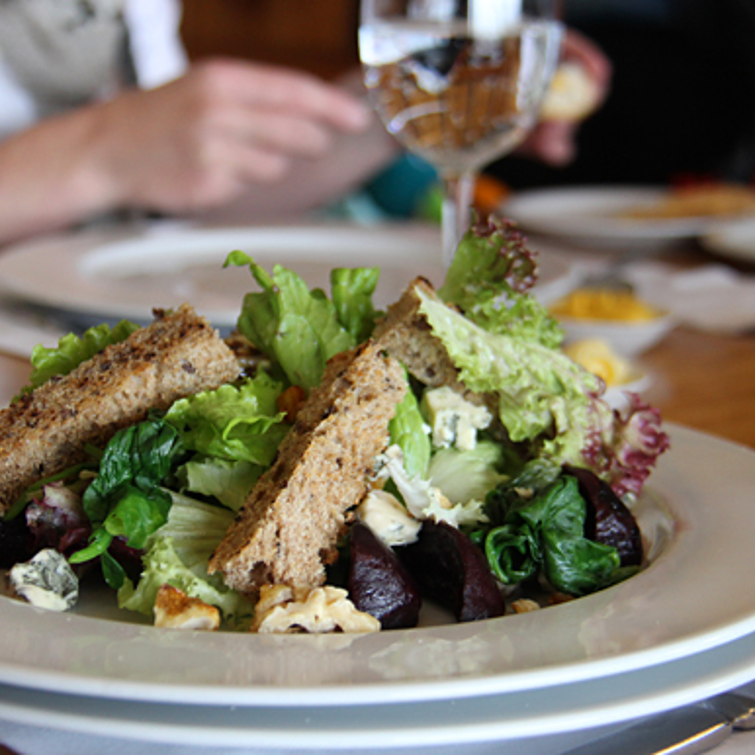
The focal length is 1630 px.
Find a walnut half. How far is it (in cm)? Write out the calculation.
Location: (310, 611)
Edges: (255, 607), (378, 621)
Size in pixels = √((378 − 255)² + (621 − 607)²) = 124 px
Actual size ≈ 2.9 cm
Distance from the camera = focal length × actual size ÷ size in pixels = 1630 × 2.9 ÷ 124 = 38.1 cm
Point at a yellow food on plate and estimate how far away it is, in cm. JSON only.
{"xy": [701, 204], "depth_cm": 96.9}
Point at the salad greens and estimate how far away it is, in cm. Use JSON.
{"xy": [423, 474], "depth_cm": 44.0}
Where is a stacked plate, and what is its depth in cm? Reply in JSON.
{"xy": [202, 265], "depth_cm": 76.6}
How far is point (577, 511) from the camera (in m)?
0.426
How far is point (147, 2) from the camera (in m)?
1.130
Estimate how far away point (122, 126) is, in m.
0.844
